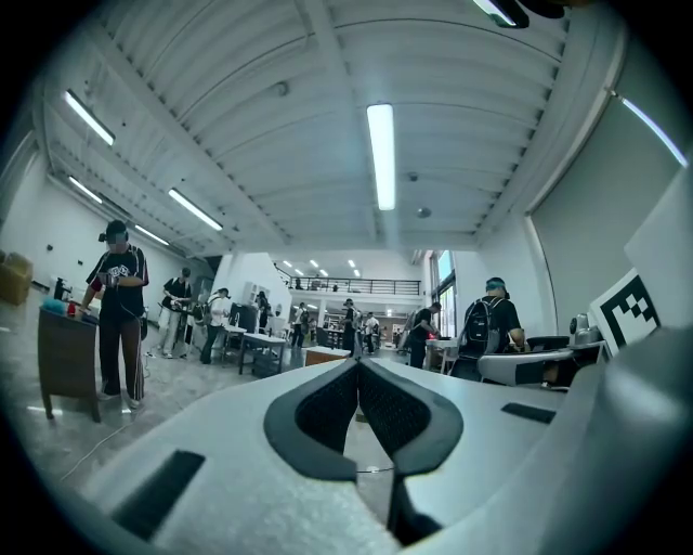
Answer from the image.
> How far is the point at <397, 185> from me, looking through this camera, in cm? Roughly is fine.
188 centimeters.
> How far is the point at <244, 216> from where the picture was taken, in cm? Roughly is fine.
266 centimeters, roughly.
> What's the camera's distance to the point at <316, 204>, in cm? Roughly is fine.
The point at <316, 204> sits about 235 centimeters away.
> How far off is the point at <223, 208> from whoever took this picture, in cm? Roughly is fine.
It's roughly 242 centimeters from the lens.
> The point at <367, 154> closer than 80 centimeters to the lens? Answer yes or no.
no
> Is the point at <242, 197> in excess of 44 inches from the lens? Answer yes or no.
yes
